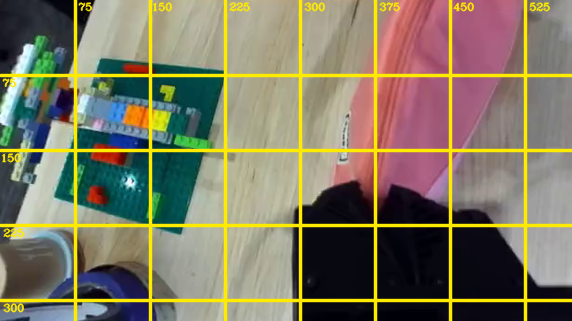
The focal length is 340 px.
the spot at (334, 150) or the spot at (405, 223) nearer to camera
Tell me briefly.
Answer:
I'd say the spot at (405, 223).
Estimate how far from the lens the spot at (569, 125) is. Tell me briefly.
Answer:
Estimated at 9.4 inches.
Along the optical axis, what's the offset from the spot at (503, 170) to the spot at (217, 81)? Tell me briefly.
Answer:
The spot at (217, 81) is 3.4 inches farther back.
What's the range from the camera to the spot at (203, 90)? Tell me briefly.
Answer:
Roughly 13.1 inches from the viewpoint.
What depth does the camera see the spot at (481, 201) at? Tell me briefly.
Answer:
Roughly 9.6 inches from the viewpoint.
